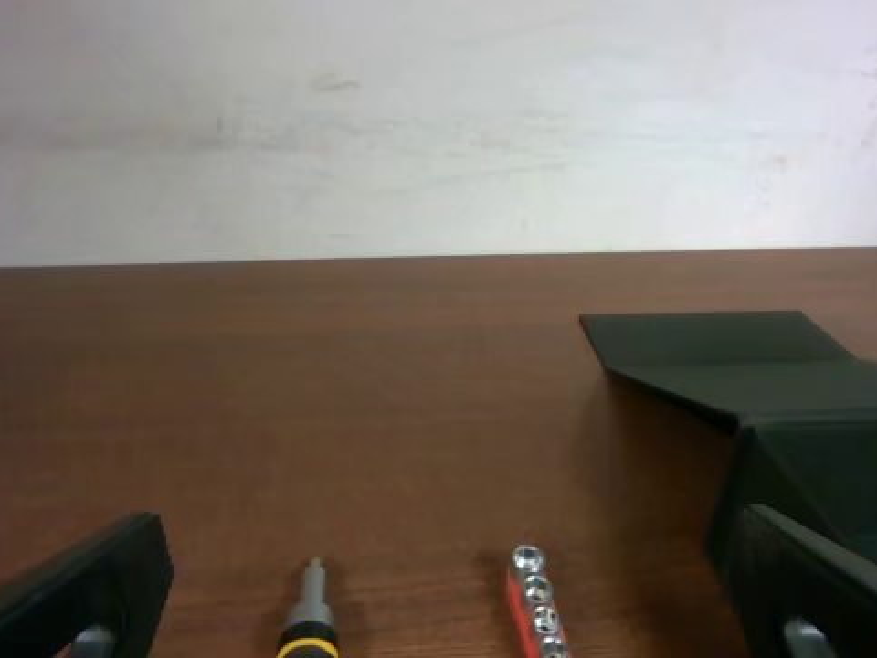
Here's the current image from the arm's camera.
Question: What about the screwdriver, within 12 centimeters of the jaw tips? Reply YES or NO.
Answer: NO

